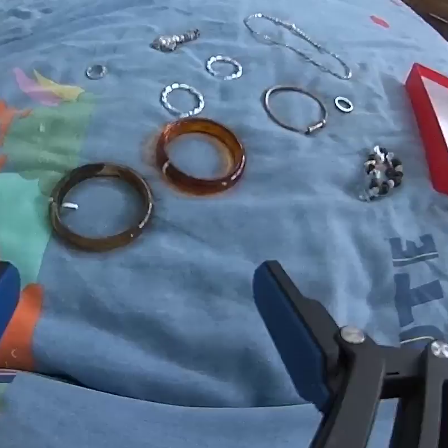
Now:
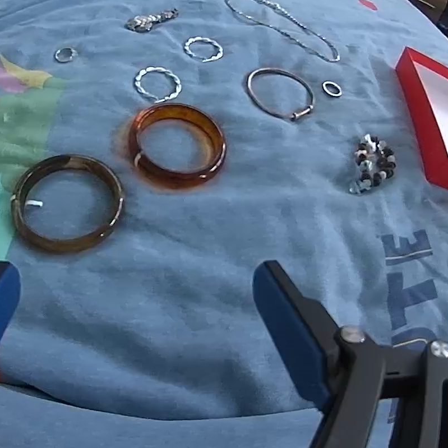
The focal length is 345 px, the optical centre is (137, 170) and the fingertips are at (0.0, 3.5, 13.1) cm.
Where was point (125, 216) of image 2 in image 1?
[154, 218]
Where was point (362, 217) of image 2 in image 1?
[371, 221]
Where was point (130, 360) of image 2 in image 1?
[156, 348]
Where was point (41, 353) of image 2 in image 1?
[76, 341]
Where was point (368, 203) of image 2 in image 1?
[376, 209]
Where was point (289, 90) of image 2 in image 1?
[303, 106]
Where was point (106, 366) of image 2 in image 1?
[135, 353]
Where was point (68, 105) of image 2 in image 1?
[100, 117]
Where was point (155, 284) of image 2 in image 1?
[181, 279]
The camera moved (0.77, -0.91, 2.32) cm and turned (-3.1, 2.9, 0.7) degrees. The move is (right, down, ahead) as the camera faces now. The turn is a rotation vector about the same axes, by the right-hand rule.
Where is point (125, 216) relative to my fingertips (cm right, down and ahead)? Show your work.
Match in image 1: (154, 218)
Lens distortion: small
Without the rotation = (154, 218) rotated by (3.1, -2.9, -0.7) degrees = (137, 199)
Shift in y = 199 − 216 = -17 px
Pixels from centre = 199 − 170 = 29 px
Depth = (focal length × move down − pixels from centre × move ahead) / shift = (345 × (-0.91) − 29 × 2.32) / (-17) = (-313.95 − 67.28) / (-17) = -381.23 / (-17) = 22.4 cm
Right of the camera = (x − centre x) × depth / focal length = (125 − 137) × 22.4 / 345 = -0.8 cm
Down from the camera = (y − centre y) × depth / focal length = (216 − 170) × 22.4 / 345 = 3.0 cm
Offset = (right, down, depth) − fingertips = (-0.8, 3.0, 22.4) − (0.0, 3.5, 13.1) = (-0.8, -0.5, 9.3) cm
Between the fingers? no
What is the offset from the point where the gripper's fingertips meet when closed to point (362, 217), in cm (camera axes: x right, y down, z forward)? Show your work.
Match in image 1: (371, 221)
Lens distortion: too large to triangulate
Depth ≈ 22.2 cm
Right of the camera ≈ 17.2 cm
Down from the camera ≈ 3.6 cm
Offset = (right, down, depth) − fingertips = (17.2, 3.6, 22.2) − (0.0, 3.5, 13.1) = (17.2, 0.1, 9.1) cm
Between the fingers? no
